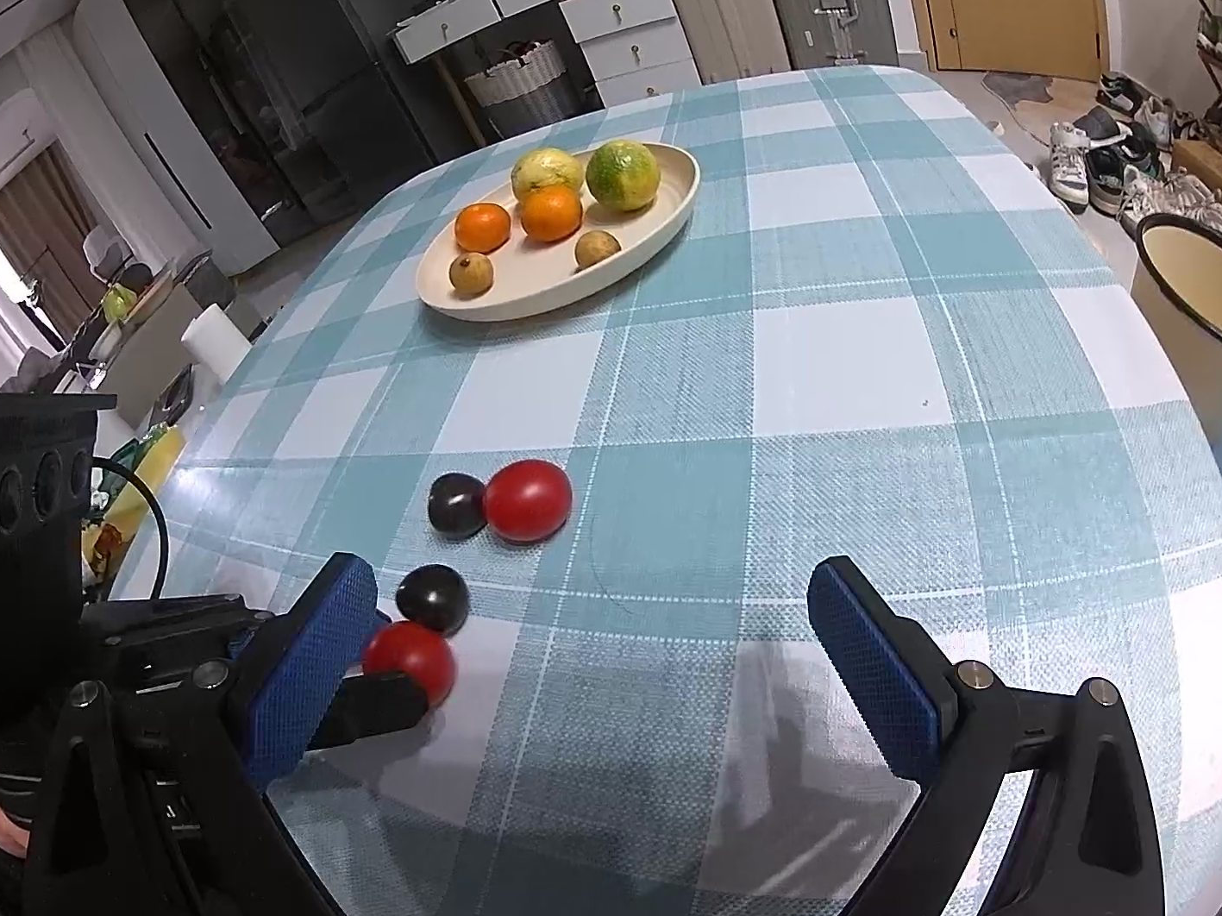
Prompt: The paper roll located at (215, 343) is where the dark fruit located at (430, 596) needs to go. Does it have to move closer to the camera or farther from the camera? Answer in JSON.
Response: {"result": "farther"}

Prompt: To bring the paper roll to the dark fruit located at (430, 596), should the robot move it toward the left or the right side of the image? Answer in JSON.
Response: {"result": "right"}

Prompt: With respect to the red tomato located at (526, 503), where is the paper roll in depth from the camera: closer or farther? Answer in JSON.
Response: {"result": "farther"}

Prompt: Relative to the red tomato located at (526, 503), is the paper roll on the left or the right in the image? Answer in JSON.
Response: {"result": "left"}

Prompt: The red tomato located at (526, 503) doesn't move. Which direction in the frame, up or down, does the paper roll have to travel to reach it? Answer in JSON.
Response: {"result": "down"}

